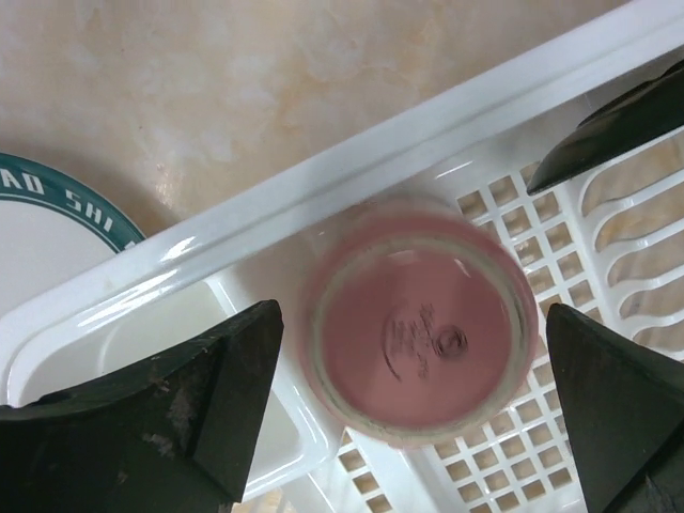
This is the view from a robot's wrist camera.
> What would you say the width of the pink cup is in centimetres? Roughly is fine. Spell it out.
Eight centimetres
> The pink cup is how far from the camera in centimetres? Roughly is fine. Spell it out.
Sixteen centimetres
